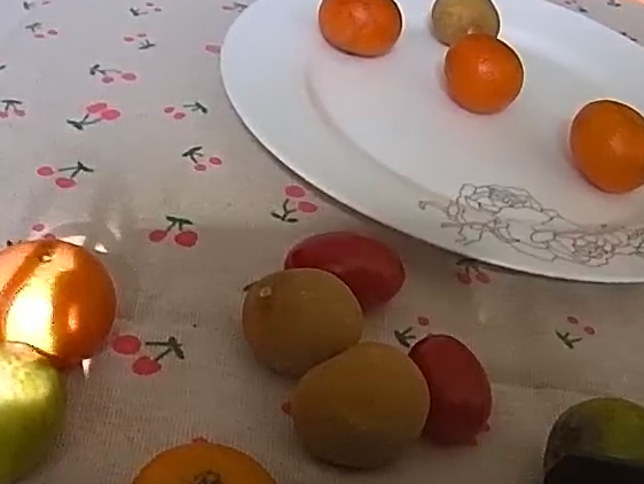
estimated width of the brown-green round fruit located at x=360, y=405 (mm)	30
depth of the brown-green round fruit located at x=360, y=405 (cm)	18.1
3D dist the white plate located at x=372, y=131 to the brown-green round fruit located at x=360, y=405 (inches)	5.2
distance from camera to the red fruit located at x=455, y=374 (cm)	19.5
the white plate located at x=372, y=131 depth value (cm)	28.2
